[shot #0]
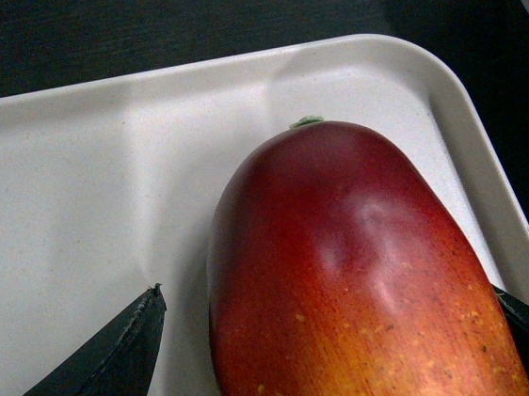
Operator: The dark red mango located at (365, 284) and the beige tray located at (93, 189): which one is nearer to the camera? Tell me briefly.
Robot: Looks like the dark red mango.
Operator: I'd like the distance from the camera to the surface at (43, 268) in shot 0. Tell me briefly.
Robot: About 0.12 meters from the camera.
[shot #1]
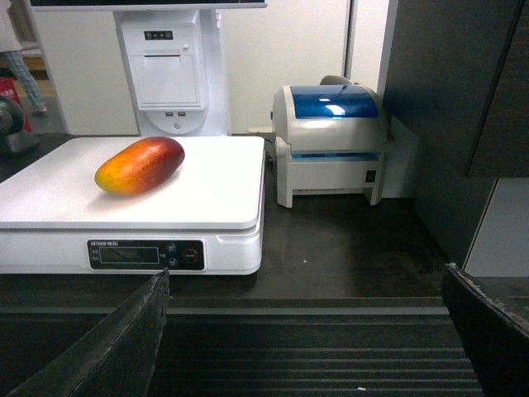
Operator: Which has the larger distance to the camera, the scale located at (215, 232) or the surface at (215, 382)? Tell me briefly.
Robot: The surface at (215, 382).
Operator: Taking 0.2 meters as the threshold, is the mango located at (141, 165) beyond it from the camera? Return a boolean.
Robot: true
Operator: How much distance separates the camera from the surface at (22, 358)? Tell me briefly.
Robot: The camera is 0.42 meters from the surface at (22, 358).
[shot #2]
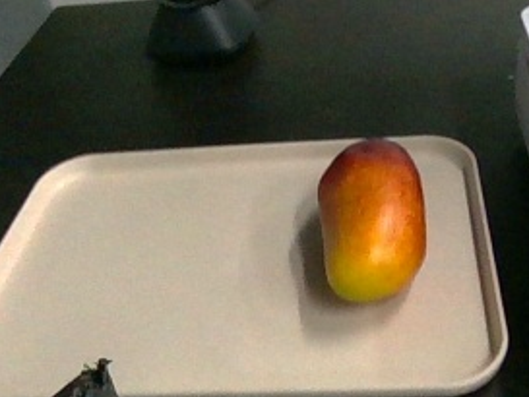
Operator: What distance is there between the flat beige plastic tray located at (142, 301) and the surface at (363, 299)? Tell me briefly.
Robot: Around 0.13 meters.
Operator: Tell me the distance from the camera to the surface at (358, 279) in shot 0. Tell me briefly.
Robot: Estimated at 0.07 meters.
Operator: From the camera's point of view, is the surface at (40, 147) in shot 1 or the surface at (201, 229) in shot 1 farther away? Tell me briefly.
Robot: The surface at (40, 147) in shot 1 is further away.
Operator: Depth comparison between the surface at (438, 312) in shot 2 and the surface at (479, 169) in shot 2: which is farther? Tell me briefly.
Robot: That's the surface at (479, 169) in shot 2.
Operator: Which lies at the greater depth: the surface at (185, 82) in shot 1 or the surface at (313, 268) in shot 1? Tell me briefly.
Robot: It would be the surface at (185, 82) in shot 1.
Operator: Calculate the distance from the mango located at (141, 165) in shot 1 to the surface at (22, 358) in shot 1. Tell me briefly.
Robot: Roughly 0.29 meters.
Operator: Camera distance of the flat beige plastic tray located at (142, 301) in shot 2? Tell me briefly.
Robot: It's roughly 0.46 meters from the lens.
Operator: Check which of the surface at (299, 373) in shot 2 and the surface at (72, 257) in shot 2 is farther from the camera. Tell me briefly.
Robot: Probably the surface at (72, 257) in shot 2.
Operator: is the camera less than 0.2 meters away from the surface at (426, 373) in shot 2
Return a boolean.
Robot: false
